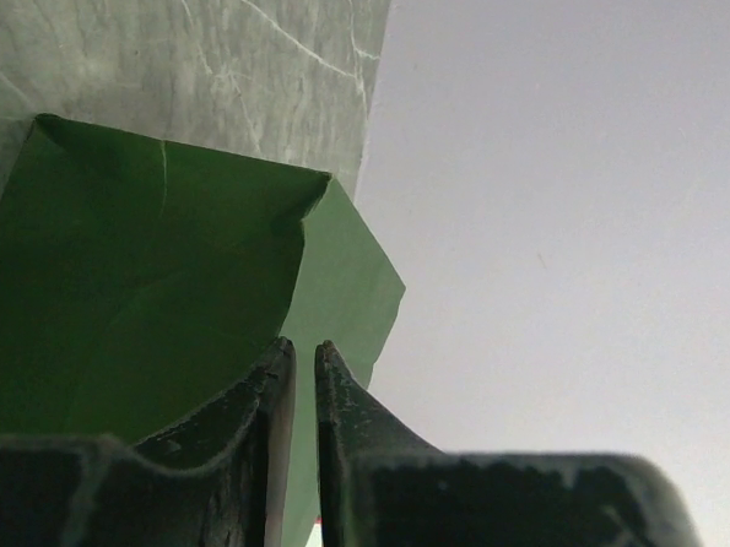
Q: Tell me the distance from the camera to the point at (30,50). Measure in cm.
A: 16.0 cm.
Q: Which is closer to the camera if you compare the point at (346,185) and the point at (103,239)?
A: The point at (103,239).
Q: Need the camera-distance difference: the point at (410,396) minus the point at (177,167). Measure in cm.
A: 54.6 cm.
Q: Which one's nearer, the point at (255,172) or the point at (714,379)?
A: The point at (255,172).
